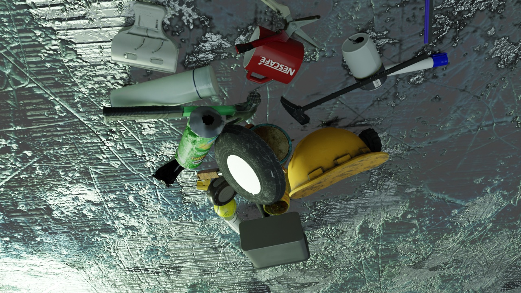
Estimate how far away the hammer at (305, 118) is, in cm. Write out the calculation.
Opposite edges: (280, 102), (428, 56)
Actual size parallel to the image plane ≈ 32.7 cm
Size in pixels = √((428 − 280)² + (102 − 56)²) = 155 px
Focal length ≈ 370 px
Distance from the camera = focal length × actual size / size in pixels = 370 × 32.7 / 155 = 78.1 cm
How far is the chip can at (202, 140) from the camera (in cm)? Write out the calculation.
Opposite edges: (214, 108), (179, 164)
Actual size parallel to the image plane ≈ 14.7 cm
Size in pixels = √((214 − 179)² + (164 − 108)²) = 66 px
Distance from the camera = focal length × actual size / size in pixels = 370 × 14.7 / 66 = 82.4 cm
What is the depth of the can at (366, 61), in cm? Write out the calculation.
Opposite edges: (353, 34), (374, 89)
Actual size parallel to the image plane ≈ 12.3 cm
Size in pixels = √((374 − 353)² + (89 − 34)²) = 59 px
Distance from the camera = focal length × actual size / size in pixels = 370 × 12.3 / 59 = 77.1 cm
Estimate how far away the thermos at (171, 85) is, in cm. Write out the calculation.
Opposite edges: (111, 105), (216, 78)
Actual size parallel to the image plane ≈ 23.6 cm
Size in pixels = √((216 − 111)² + (105 − 78)²) = 108 px
Distance from the camera = focal length × actual size / size in pixels = 370 × 23.6 / 108 = 80.9 cm
